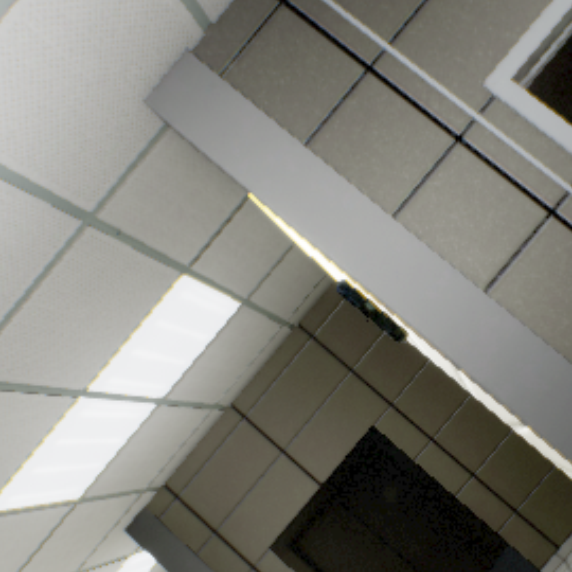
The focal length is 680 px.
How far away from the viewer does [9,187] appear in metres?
3.07

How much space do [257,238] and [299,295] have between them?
53.8 inches

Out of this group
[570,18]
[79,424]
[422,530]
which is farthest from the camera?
[422,530]

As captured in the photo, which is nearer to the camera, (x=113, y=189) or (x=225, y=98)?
(x=225, y=98)

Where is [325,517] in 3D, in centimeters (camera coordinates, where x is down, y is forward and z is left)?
(221, 623, -37)

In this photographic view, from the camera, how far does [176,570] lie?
640 centimetres

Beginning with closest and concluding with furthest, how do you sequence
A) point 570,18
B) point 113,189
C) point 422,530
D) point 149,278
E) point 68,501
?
point 570,18, point 113,189, point 149,278, point 68,501, point 422,530

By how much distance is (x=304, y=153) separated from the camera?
3.03 meters

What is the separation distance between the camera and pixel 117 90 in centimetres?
315

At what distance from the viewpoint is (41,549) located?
5515 millimetres

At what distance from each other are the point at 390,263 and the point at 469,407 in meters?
3.56

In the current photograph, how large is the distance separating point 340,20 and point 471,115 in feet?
2.38

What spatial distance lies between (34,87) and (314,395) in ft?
13.5

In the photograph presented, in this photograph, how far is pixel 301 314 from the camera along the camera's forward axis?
6.50 metres

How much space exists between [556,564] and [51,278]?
4.59m

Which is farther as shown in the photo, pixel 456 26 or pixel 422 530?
pixel 422 530

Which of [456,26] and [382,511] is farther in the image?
[382,511]

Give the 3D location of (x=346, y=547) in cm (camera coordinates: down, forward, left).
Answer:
(247, 611, -56)

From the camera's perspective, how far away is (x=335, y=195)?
9.67 feet

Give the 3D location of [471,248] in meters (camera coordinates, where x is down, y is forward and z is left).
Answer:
(-0.15, 2.75, -0.77)

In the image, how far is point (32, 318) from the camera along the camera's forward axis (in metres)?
3.68

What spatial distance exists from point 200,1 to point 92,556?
16.8 feet

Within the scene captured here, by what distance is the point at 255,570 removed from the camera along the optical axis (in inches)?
244
